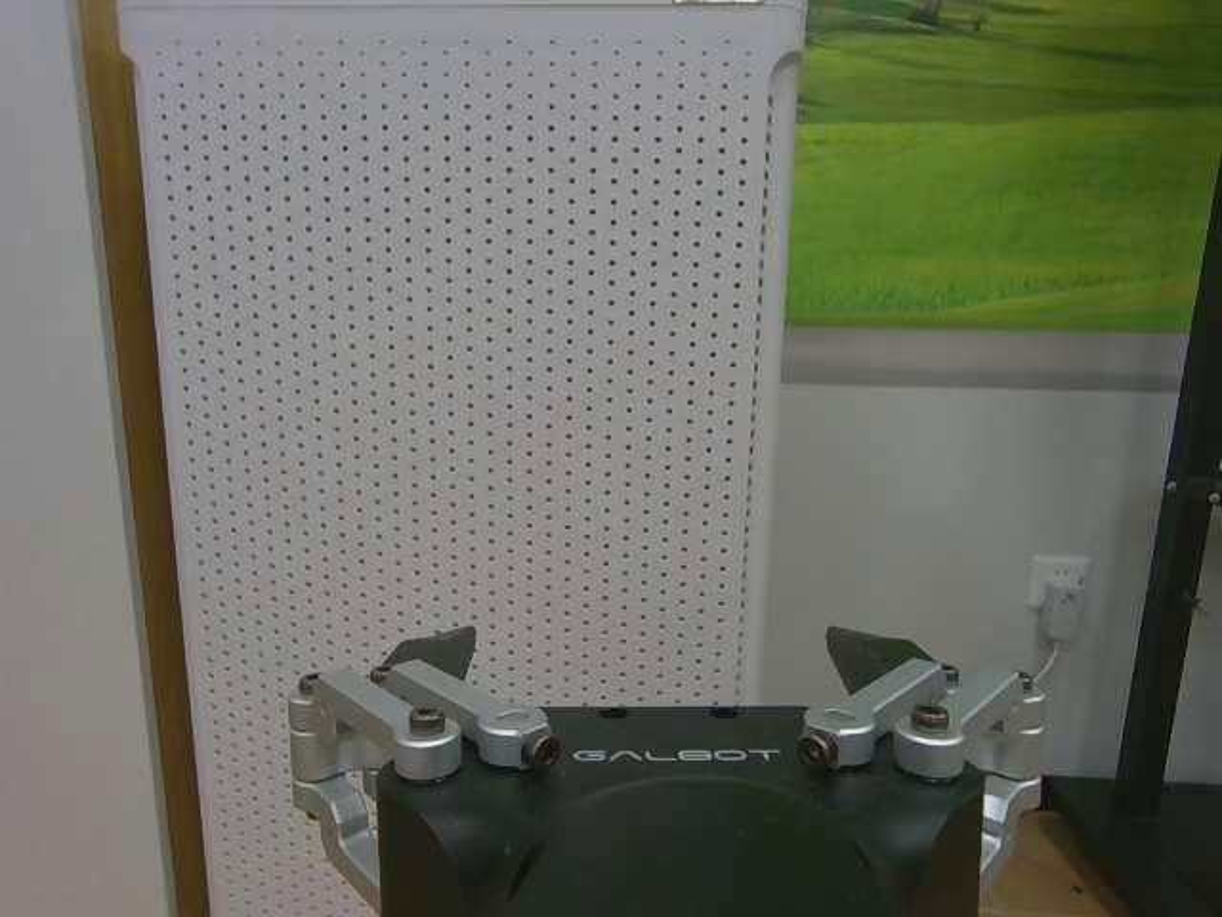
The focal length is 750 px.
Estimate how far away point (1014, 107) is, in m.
1.041
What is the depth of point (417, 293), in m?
0.630
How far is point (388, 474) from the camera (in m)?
0.664
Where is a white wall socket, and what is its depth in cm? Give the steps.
Location: (1051, 572)
Edge pixels: (1030, 582), (1085, 582)
Span in the image = 1085 - 1030 = 55 px
Real span ≈ 8.1 cm
Depth = focal length × real span / span in the image = 750 × 8.1 / 55 = 110.5 cm
